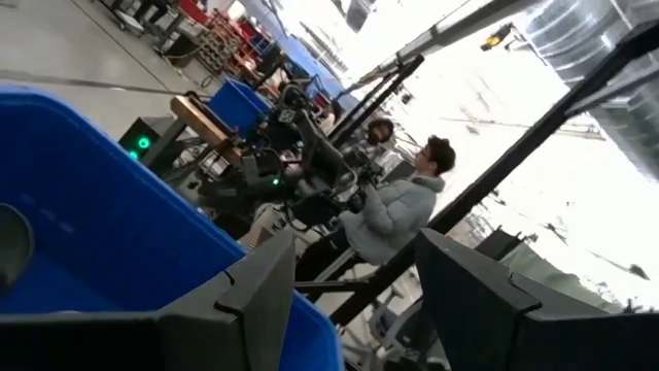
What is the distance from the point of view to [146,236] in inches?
20.01

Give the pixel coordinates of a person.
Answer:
[407,207]

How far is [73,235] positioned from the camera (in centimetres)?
49.6

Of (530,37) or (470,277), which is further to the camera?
(530,37)

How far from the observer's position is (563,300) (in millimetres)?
62

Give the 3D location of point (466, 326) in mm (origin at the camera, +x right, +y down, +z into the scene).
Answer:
(31, 31, 76)

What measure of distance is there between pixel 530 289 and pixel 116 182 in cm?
55.2

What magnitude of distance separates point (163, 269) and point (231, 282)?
526 millimetres

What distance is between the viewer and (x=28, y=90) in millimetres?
415

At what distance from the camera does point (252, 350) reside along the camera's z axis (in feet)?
0.20

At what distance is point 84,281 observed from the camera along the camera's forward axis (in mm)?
509

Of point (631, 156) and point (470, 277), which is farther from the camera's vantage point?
point (631, 156)

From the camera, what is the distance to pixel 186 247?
51.7cm

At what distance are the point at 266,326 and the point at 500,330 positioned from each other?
0.154 ft

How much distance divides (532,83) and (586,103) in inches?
117.85

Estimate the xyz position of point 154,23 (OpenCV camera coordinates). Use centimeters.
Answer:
(-253.0, -236.3, 472.9)

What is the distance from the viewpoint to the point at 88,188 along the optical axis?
0.48 meters
